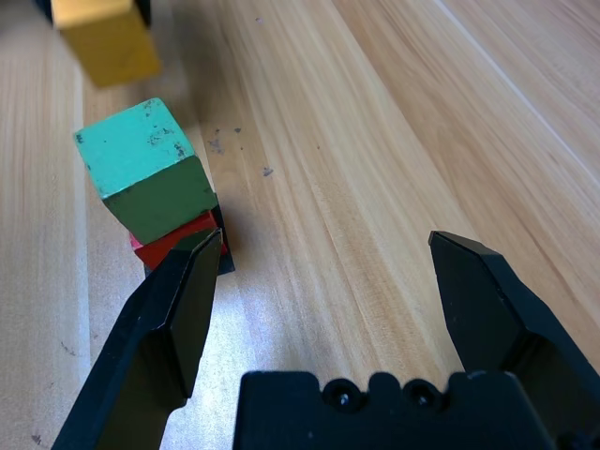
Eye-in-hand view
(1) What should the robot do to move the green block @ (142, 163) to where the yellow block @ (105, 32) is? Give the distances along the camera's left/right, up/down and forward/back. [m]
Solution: left: 0.043m, up: 0.080m, forward: 0.053m
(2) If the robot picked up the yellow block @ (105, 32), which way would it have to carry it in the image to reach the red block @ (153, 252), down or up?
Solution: down
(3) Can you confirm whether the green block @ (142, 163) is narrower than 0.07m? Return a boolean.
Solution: true
